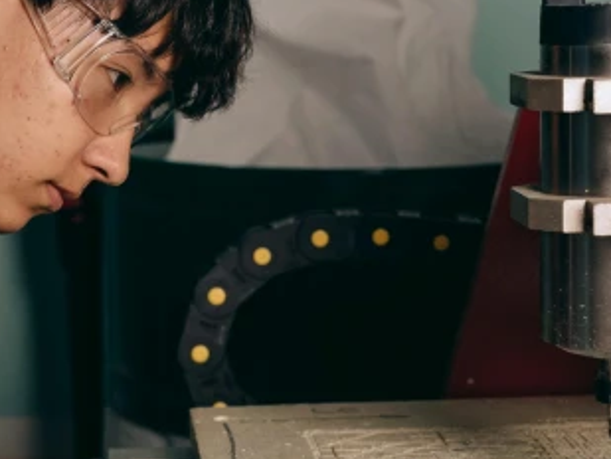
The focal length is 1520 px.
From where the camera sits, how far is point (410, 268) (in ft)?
4.96

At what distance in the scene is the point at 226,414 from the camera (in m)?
1.31

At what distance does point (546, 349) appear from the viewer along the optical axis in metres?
1.41

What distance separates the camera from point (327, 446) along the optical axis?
3.99 ft

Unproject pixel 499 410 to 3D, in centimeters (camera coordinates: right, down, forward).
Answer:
(17, 16, 133)

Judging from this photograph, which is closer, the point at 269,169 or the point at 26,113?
the point at 26,113

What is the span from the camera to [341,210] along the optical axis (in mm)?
1484

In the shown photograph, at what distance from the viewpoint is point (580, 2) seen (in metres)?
1.08

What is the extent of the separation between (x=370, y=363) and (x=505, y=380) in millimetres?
172

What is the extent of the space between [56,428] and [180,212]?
23.6 inches

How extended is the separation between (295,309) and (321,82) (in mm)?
256

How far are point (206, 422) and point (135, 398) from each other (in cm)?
33

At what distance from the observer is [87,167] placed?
129cm

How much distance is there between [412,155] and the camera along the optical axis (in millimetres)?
1611

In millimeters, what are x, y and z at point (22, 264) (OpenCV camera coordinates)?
(-375, 46, 1998)

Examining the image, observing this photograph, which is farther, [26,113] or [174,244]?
[174,244]

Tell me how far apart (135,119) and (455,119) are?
458 millimetres

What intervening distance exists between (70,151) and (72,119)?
28mm

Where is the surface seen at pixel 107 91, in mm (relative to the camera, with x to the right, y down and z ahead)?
(-164, -114, 1257)

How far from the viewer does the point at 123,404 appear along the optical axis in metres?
1.63

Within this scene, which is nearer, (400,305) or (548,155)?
(548,155)
